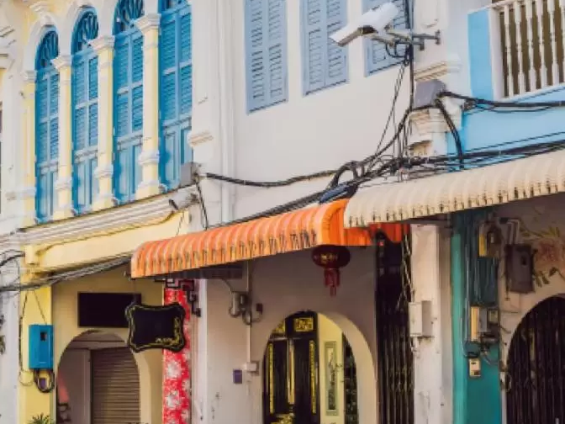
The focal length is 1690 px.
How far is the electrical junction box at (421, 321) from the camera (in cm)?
1380.5
